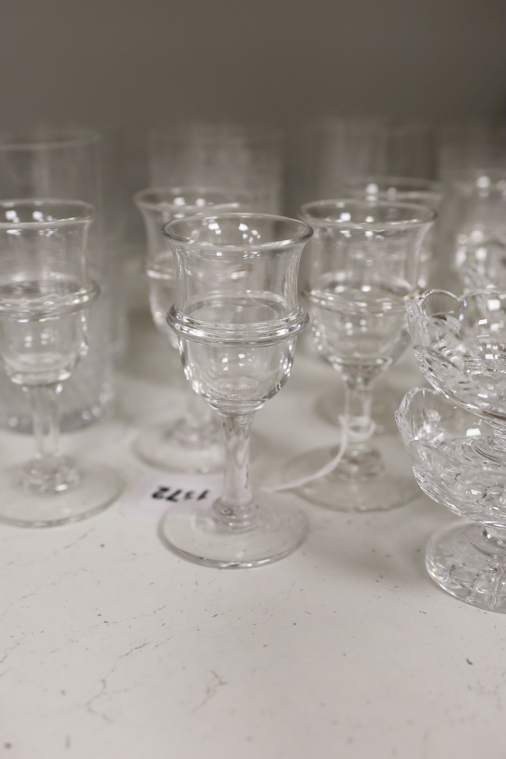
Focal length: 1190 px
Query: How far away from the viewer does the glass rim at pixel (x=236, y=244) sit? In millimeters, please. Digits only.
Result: 457
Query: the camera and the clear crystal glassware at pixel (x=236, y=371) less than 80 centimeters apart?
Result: yes
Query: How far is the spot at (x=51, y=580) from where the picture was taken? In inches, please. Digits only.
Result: 18.4
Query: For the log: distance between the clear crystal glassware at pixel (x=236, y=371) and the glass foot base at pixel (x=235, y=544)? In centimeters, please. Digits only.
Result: 7.5
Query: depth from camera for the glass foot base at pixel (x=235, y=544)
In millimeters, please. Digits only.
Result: 489
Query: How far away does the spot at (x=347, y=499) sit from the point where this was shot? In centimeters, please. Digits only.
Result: 52.7
